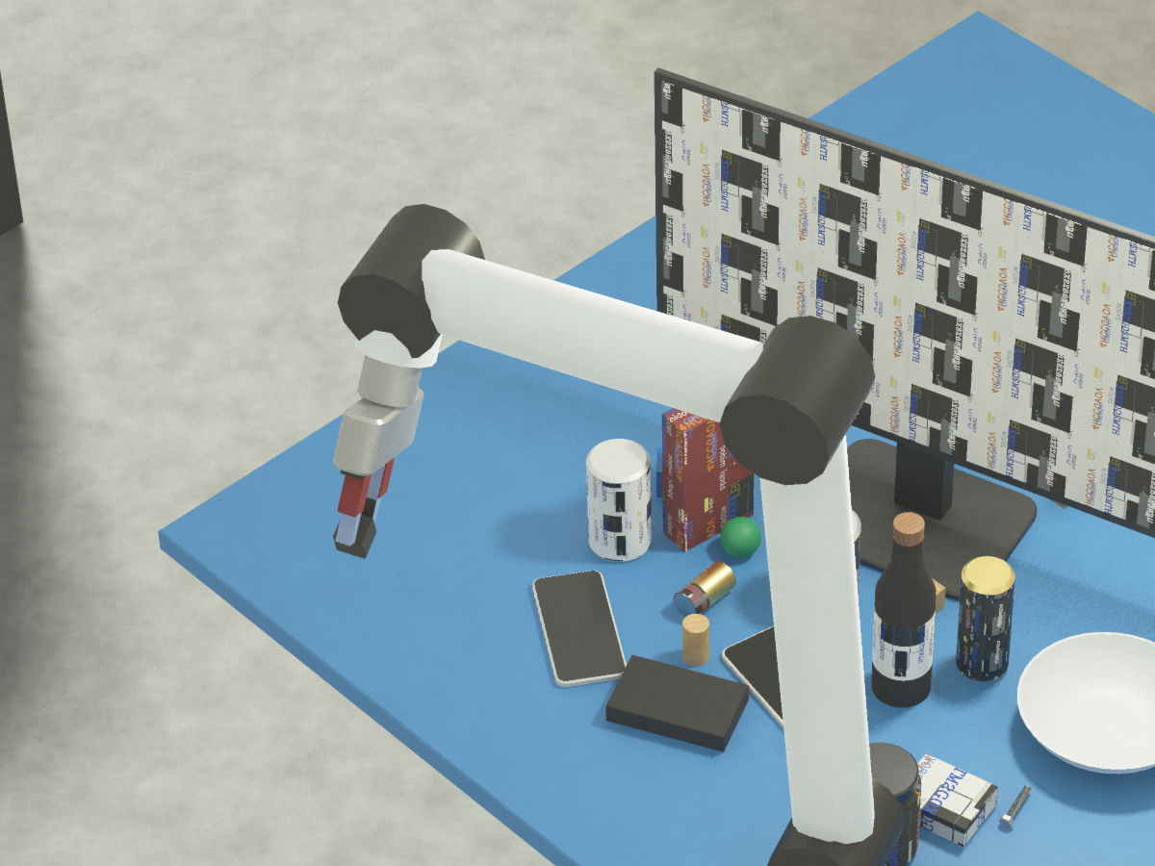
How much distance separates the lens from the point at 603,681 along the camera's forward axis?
4.068m

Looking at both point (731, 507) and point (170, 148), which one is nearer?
point (731, 507)

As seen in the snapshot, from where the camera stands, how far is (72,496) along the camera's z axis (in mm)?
5367

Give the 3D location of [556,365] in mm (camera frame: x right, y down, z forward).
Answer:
(-18, -59, 3526)

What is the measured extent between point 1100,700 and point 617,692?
48.4cm

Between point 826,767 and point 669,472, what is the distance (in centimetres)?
60.0

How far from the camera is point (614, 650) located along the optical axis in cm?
408.8

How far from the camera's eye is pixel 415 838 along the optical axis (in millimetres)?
4916

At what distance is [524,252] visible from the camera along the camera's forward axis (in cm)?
570.7

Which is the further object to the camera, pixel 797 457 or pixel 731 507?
pixel 731 507

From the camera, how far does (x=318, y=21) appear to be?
6106 millimetres

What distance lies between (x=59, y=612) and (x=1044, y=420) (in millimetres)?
1662

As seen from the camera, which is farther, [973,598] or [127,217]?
[127,217]

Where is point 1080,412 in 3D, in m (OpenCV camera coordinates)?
(0.499, -0.021, 3.990)

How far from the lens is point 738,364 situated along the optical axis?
3.383m

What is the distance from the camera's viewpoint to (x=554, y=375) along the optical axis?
4402mm

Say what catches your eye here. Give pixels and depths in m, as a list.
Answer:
- bolt (1013, 809): 3.919 m
- cylinder (696, 640): 4.054 m

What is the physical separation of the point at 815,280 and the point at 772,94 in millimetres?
1916
